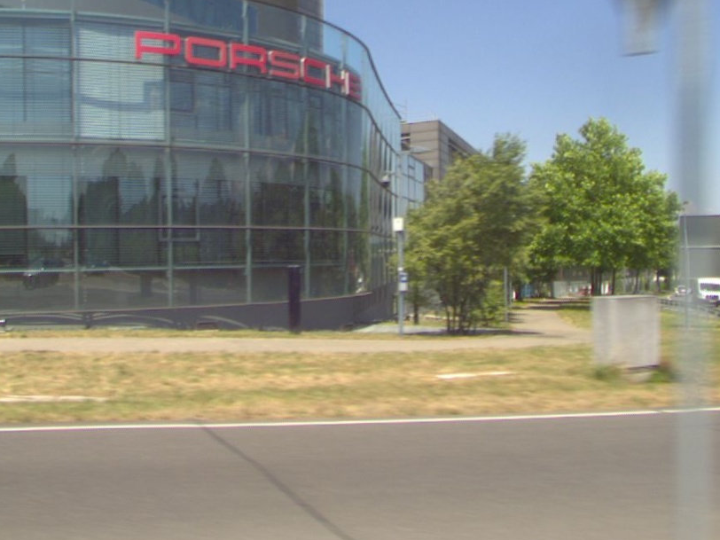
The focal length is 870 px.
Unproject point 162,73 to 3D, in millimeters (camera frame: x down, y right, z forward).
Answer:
(-5287, -5524, 23758)

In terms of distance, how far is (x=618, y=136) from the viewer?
7012 cm

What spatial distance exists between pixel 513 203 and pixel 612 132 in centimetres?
4729

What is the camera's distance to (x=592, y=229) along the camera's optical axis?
6713cm

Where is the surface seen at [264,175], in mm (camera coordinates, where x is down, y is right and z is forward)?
(-2839, -3000, 26848)

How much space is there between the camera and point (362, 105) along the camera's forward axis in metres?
31.0

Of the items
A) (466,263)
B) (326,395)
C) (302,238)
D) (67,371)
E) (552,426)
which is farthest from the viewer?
(302,238)

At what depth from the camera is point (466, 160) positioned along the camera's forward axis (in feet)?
82.6

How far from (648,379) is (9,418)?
10.1 meters

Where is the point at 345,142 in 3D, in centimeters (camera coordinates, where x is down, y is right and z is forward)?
(-419, -57, 2975)

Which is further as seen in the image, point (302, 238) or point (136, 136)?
point (302, 238)

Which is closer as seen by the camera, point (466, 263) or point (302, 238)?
point (466, 263)

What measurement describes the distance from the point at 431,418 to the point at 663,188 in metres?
65.0

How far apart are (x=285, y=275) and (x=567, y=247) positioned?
45656mm

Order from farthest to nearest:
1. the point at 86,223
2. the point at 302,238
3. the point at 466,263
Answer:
the point at 302,238
the point at 466,263
the point at 86,223

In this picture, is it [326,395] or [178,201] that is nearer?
[326,395]

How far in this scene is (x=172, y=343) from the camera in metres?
17.6

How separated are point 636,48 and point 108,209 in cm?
2174

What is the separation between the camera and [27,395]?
10524mm

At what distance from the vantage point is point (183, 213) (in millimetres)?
24215

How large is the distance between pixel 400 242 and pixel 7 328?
34.3 ft

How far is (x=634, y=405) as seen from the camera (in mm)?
11739

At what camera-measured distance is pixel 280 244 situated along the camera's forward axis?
26.7 m
